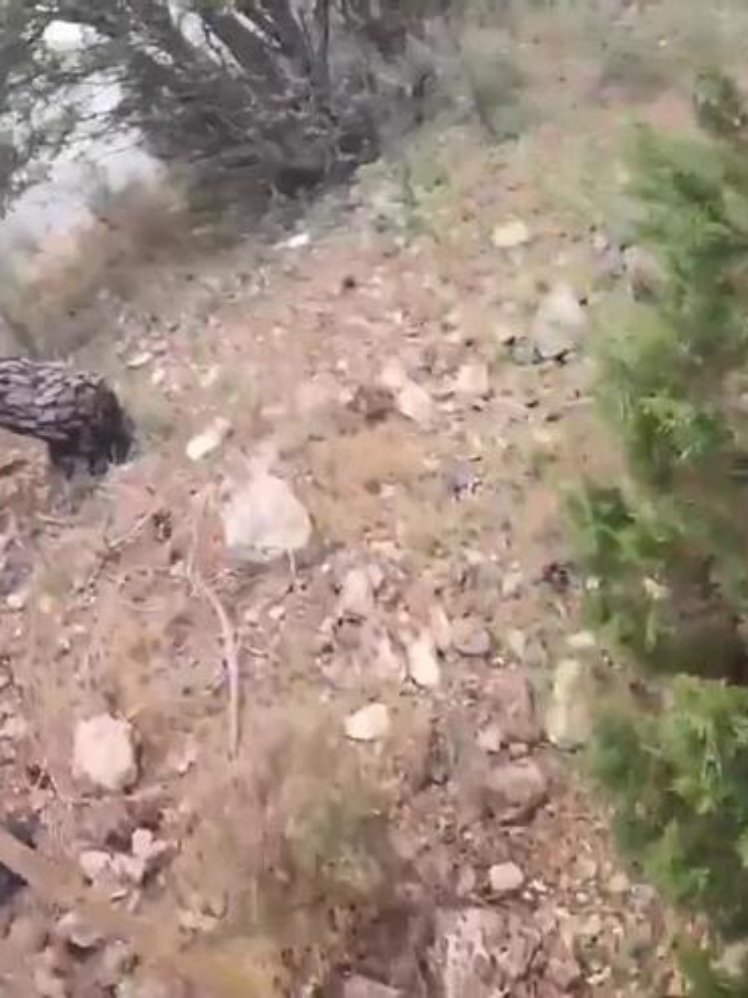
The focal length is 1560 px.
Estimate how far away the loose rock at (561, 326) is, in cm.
205.5
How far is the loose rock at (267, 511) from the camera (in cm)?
194.1
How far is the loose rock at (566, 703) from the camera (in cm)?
167.3
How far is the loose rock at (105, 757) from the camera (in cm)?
173.8
